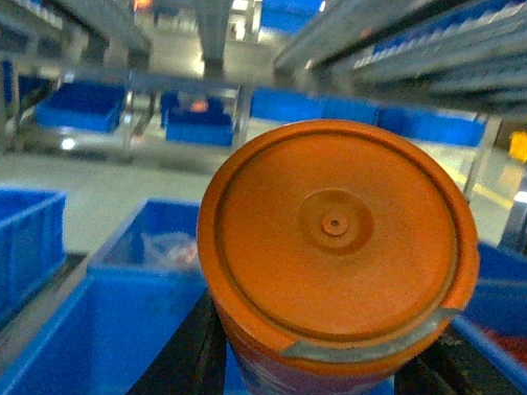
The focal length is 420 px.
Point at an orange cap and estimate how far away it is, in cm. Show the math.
Location: (339, 235)
Opposite edges: (198, 241), (475, 228)
Span in pixels = sqrt((475 - 198)**2 + (241 - 228)**2) = 277 px
True span ~ 4.3 cm
Depth = focal length * true span / span in pixels = 420 * 4.3 / 277 = 6.5 cm
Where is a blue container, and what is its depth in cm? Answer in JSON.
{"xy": [8, 228], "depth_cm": 69.8}
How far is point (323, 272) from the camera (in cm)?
6.4
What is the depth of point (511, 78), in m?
0.568
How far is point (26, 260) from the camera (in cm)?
77.5
